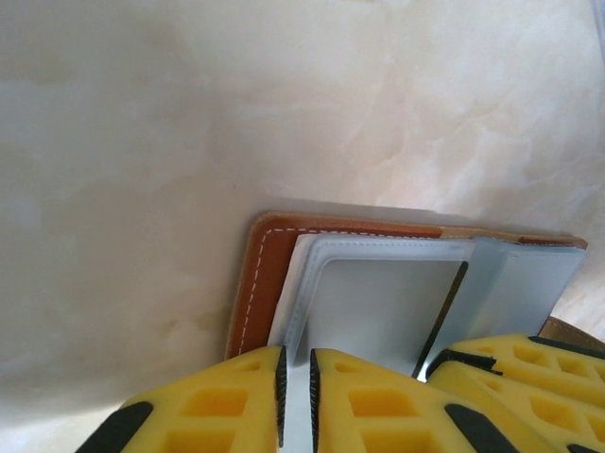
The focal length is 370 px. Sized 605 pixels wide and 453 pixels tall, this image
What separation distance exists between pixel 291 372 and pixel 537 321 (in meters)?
0.12

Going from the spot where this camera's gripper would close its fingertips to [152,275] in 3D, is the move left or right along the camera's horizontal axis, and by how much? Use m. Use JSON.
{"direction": "left", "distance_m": 0.030}

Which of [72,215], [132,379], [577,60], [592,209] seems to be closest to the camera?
[72,215]

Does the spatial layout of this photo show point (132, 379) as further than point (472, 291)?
No

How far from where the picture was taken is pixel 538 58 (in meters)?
0.10

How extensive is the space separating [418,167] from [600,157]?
9.6 centimetres

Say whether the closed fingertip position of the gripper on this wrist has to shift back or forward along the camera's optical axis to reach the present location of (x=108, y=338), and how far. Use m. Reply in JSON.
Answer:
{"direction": "back", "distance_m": 0.017}

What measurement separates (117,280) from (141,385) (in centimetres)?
3.0

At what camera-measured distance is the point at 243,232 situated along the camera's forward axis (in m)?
0.08

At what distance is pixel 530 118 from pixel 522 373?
0.08 m

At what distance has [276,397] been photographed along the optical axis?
78 millimetres

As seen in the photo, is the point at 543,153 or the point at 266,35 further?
the point at 543,153

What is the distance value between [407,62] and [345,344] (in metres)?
0.07

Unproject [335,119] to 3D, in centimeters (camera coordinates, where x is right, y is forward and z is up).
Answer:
(0.8, 7.9, 2.4)

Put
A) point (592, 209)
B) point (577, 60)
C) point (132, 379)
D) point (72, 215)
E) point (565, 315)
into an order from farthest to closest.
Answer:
1. point (565, 315)
2. point (592, 209)
3. point (577, 60)
4. point (132, 379)
5. point (72, 215)

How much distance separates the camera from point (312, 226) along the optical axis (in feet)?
0.28

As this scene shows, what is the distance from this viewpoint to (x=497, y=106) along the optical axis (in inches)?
3.99

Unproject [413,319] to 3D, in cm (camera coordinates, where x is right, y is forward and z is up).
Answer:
(3.7, 11.6, -2.8)

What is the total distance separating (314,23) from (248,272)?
5.1 centimetres

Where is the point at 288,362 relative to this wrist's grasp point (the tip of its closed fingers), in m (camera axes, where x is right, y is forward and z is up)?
(-0.003, 0.001, 0.000)

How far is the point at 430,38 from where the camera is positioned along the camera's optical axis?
0.268ft

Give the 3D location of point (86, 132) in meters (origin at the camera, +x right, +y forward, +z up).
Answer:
(-0.034, 0.059, 0.016)

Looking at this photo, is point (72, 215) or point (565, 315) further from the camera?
point (565, 315)

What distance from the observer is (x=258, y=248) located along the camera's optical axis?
81 millimetres

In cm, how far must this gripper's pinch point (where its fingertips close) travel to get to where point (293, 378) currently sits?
0.8

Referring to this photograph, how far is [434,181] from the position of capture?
0.337ft

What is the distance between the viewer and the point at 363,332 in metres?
0.11
